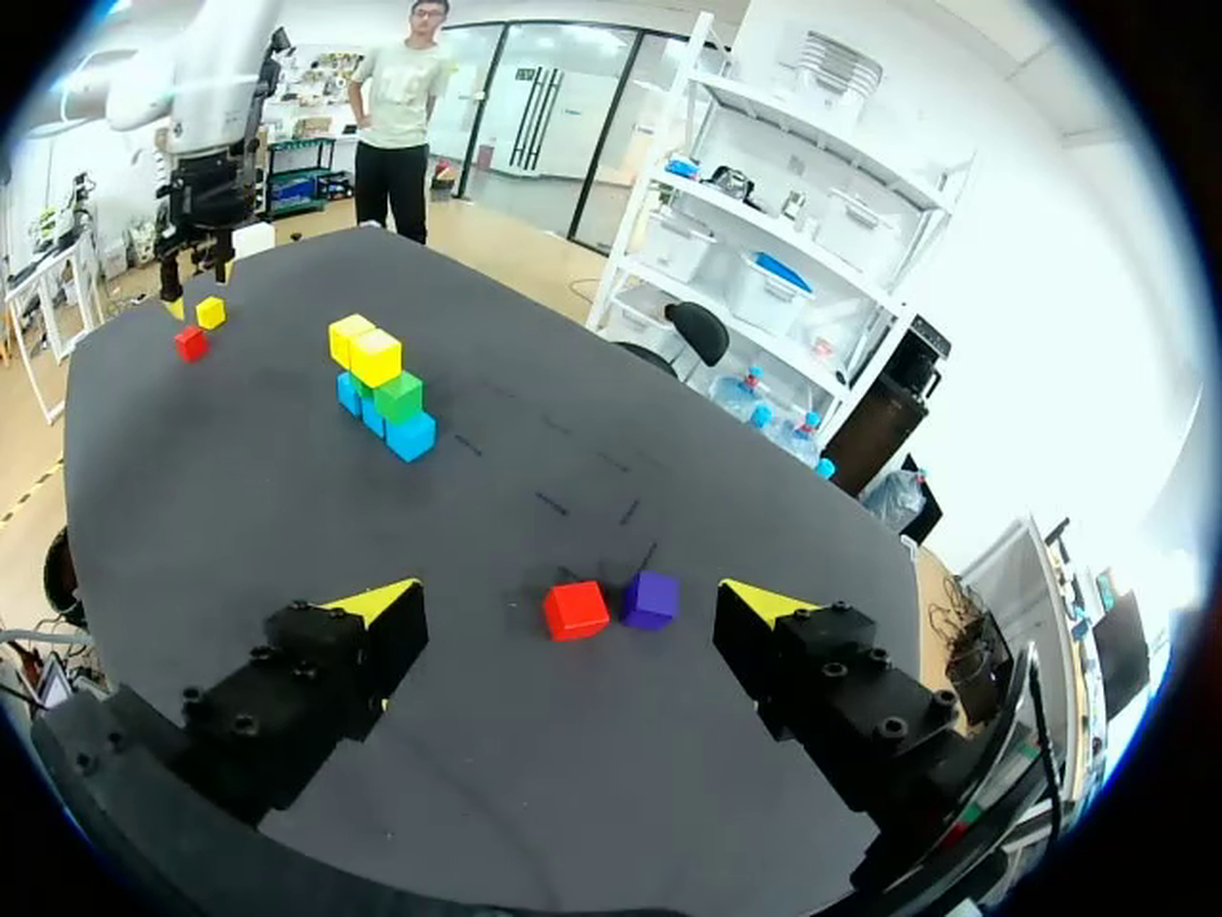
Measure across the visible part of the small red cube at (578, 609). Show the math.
Actual size ≈ 3.6 cm
Endpoints: (547, 616), (604, 605)
Size in the image = √((604 - 547)² + (616 - 605)²) = 58 px
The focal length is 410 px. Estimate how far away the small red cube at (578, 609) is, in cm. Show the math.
Depth = focal length × actual size / size in the image = 410 × 3.6 / 58 = 25.4 cm
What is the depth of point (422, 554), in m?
0.26
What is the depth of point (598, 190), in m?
2.98
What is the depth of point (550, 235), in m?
3.31
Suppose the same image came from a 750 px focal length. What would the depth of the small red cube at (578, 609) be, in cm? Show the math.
Depth = focal length × actual size / size in the image = 750 × 3.6 / 58 = 46.6 cm
